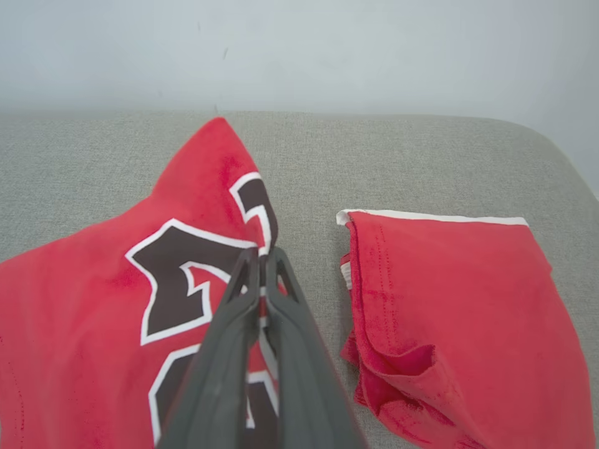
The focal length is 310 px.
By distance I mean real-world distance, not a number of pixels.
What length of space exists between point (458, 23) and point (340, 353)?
448mm

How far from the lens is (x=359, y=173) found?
0.304 meters

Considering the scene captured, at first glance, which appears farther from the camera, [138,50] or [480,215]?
[138,50]

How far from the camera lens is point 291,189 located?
0.281m

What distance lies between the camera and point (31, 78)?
44.9cm

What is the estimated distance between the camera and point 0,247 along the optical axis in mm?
223

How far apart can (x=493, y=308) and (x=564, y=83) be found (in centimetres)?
47.6

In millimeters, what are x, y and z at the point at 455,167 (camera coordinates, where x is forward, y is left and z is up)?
(326, -159, 59)

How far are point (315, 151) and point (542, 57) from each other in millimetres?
388

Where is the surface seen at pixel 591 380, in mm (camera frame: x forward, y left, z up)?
(216, -200, -107)

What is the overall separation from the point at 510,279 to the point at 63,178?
1.237 feet

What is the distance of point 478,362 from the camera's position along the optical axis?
178 mm

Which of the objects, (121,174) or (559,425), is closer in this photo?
(559,425)

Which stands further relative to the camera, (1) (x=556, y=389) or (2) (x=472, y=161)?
(2) (x=472, y=161)

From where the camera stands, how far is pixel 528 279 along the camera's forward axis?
8.70 inches

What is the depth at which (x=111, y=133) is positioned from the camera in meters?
0.318

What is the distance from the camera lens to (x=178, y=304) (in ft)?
0.401
